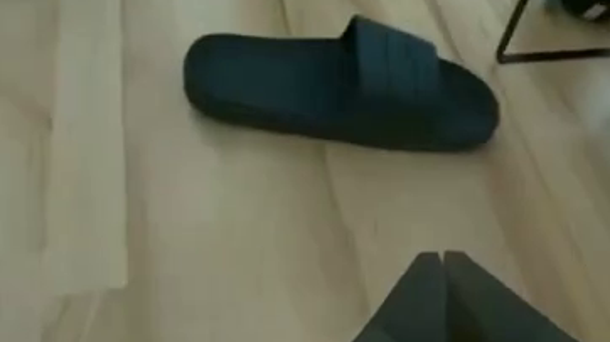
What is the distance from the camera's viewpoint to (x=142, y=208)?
38.7cm

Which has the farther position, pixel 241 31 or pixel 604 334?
pixel 241 31

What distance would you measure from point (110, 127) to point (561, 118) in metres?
0.364

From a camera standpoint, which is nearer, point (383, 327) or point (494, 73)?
point (383, 327)

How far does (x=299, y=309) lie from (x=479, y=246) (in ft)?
0.438

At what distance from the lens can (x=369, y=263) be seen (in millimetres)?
364

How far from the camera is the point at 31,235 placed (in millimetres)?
375

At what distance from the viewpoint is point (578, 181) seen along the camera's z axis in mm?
408

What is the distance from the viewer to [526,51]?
1.622 ft

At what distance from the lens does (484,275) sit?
0.088 metres

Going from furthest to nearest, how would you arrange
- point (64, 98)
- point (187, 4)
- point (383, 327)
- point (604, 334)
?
point (187, 4) > point (64, 98) > point (604, 334) > point (383, 327)

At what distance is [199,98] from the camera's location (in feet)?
1.361

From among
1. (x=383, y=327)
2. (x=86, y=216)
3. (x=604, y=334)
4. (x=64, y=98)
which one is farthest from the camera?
(x=64, y=98)

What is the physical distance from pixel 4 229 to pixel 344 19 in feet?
1.039

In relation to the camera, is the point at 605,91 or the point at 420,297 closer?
the point at 420,297

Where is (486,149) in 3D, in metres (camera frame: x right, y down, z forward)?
(0.147, -0.018, 0.424)

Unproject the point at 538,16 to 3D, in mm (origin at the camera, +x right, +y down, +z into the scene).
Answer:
(240, -160, 528)

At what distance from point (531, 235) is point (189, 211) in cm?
24.3

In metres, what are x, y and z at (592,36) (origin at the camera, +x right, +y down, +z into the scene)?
(0.291, -0.138, 0.513)

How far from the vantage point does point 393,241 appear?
1.230ft

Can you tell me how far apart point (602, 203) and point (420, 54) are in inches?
7.28

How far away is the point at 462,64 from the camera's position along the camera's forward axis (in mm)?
480

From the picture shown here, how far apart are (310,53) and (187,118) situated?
10.7 centimetres
